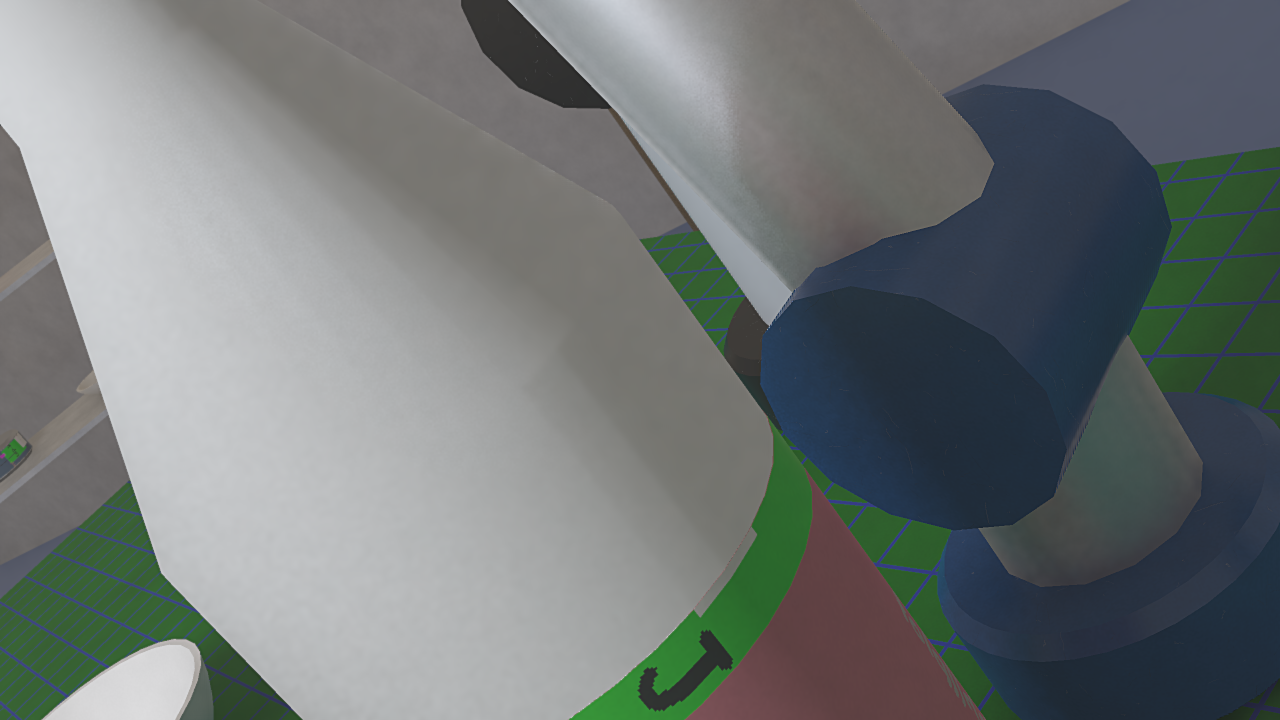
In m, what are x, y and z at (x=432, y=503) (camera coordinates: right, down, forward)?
(-0.023, 0.016, 0.167)

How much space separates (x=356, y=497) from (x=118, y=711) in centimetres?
52.0

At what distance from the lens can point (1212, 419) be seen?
0.343 metres

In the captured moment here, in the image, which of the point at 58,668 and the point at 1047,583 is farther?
the point at 58,668

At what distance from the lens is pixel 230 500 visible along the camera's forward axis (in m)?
0.171

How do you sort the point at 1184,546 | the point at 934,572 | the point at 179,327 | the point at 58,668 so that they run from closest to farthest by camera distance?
1. the point at 179,327
2. the point at 1184,546
3. the point at 934,572
4. the point at 58,668

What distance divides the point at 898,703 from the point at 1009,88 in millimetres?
164

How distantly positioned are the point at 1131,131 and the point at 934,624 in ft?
6.064

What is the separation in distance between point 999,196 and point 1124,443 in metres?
0.059

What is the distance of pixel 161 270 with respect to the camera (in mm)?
169

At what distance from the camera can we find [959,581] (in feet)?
1.152

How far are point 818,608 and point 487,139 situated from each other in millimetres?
74

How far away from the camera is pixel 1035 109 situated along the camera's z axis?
314 mm

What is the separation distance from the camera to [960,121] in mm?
306

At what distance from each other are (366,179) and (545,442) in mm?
36

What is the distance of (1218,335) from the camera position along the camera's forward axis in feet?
1.409

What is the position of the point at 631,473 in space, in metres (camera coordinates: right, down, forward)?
(-0.001, 0.013, 0.177)

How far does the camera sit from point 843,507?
47.5cm

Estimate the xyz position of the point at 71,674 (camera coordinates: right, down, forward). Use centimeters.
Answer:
(-29.9, 16.5, 79.2)

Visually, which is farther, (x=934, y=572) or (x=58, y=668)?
(x=58, y=668)

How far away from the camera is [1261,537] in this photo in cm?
30.9

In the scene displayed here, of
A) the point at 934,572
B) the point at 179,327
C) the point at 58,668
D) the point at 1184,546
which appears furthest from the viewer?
the point at 58,668

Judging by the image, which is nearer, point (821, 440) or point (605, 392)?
point (605, 392)
